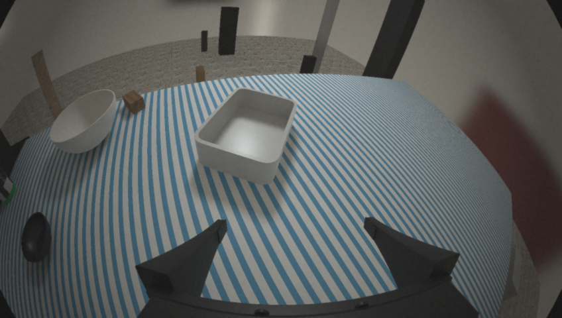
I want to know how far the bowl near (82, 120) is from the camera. Around 294 mm
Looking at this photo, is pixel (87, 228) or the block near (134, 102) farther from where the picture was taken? The block near (134, 102)
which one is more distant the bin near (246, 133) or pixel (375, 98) Pixel (375, 98)
